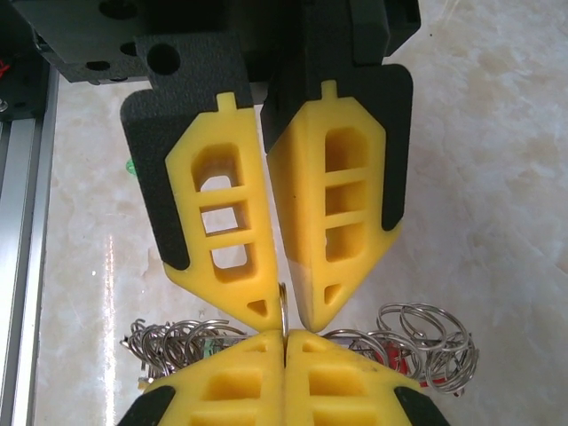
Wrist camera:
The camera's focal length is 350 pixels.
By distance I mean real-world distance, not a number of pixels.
| the spot at (137, 160) → the spot at (505, 201) length | 37 cm. |
| the spot at (169, 165) → the spot at (245, 115) length | 2 cm. |
| the spot at (440, 38) → the spot at (168, 138) length | 48 cm. |
